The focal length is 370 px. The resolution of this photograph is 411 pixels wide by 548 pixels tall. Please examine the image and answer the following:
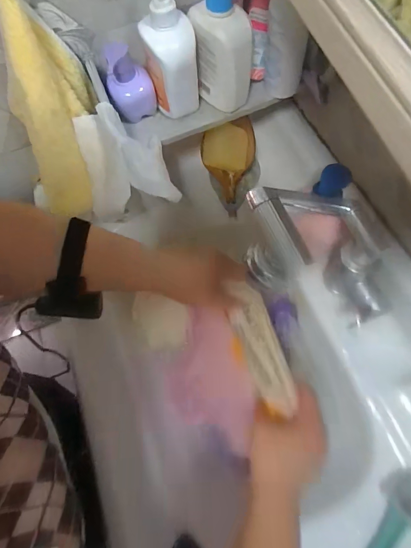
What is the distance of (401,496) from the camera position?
1.650 feet

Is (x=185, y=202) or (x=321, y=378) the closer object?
(x=321, y=378)

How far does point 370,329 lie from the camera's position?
555mm

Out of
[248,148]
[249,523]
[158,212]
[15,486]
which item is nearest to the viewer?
[15,486]

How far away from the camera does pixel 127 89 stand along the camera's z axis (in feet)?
1.38

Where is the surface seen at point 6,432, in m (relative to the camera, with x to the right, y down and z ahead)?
(-0.142, 0.106, 0.285)

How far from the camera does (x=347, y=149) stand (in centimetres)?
55.9

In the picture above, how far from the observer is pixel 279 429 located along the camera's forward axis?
43.0 centimetres

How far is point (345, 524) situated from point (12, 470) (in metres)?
0.40

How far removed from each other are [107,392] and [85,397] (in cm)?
3.5

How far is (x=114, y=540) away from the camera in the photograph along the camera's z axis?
531 millimetres

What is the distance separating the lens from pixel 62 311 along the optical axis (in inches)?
16.87

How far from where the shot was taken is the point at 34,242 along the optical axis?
0.36 meters

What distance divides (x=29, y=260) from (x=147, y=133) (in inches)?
9.13

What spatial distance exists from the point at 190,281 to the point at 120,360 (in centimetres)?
32.2

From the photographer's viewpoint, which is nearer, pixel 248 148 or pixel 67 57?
pixel 67 57

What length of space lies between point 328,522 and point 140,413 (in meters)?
0.28

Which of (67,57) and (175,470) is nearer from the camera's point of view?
(67,57)

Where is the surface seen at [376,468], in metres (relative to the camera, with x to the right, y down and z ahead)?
(0.204, 0.221, 0.527)

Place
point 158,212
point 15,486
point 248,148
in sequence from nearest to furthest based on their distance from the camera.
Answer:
point 15,486
point 248,148
point 158,212

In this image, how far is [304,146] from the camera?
1.930 feet

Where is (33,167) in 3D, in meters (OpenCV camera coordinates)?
(-0.275, -0.172, 0.548)

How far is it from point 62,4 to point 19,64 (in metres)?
0.10
